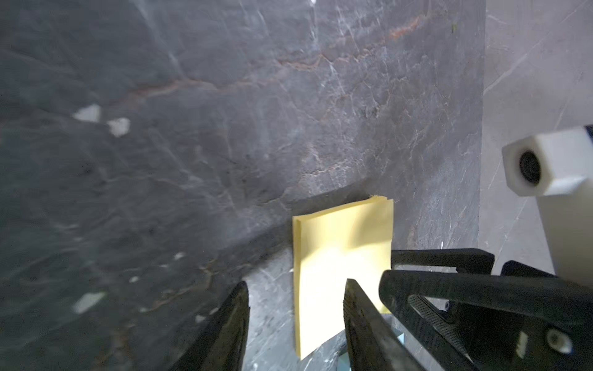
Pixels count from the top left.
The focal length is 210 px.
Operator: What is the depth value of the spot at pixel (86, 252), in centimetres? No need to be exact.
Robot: Approximately 6cm.
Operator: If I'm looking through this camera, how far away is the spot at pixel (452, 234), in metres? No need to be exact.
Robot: Estimated at 0.28m.
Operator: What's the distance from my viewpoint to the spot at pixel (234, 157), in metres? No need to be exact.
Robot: The spot at pixel (234, 157) sits about 0.09m away.
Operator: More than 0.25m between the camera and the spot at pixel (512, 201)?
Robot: yep
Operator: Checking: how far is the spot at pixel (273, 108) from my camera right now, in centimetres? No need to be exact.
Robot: 10cm, roughly.
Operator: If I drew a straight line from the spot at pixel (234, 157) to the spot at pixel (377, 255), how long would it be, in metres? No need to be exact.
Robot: I get 0.11m.
